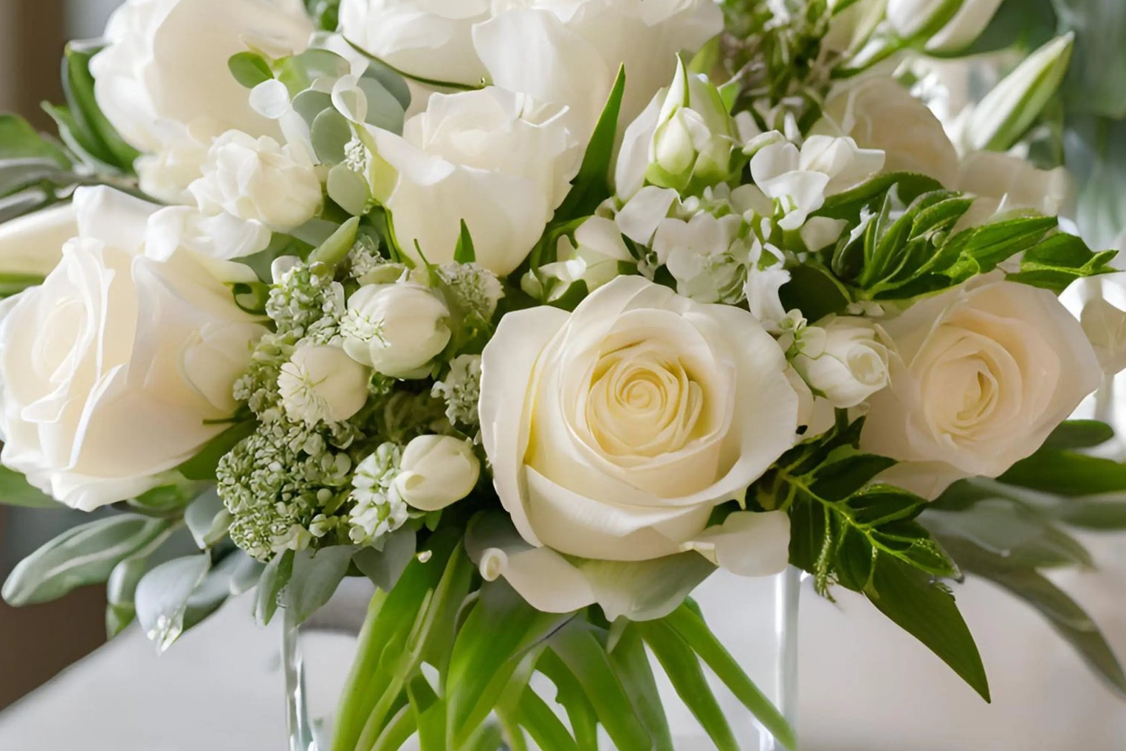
Roughly how far is the white lily bud @ (6, 254) from the white rose @ (114, 357) in the actual scene?
Answer: Estimated: 7.4 cm.
Find the distance between the green leaf @ (82, 556) and the camera.
Answer: I'd estimate 60.8 cm.
At what distance from the camera does the white lily bud @ (6, 254) appear?
Answer: It's roughly 59.1 cm from the lens.
